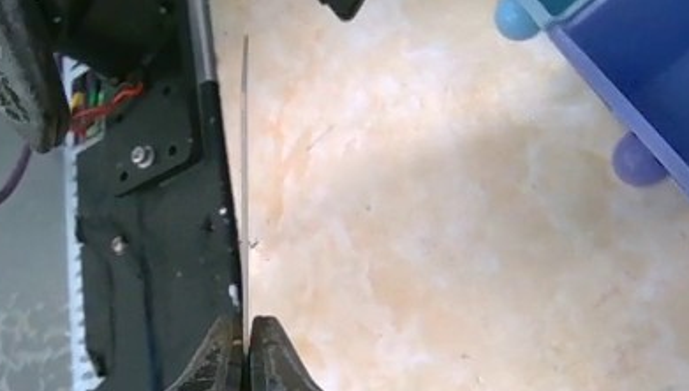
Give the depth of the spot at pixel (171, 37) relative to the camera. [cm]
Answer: roughly 45.2 centimeters
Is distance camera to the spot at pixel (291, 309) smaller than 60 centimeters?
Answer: yep
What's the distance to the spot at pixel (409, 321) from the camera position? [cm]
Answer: roughly 33.4 centimeters
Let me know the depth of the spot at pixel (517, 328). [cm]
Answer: roughly 30.8 centimeters
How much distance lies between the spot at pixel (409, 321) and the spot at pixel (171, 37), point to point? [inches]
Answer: roughly 9.1 inches
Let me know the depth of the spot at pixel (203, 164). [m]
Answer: roughly 0.424 meters
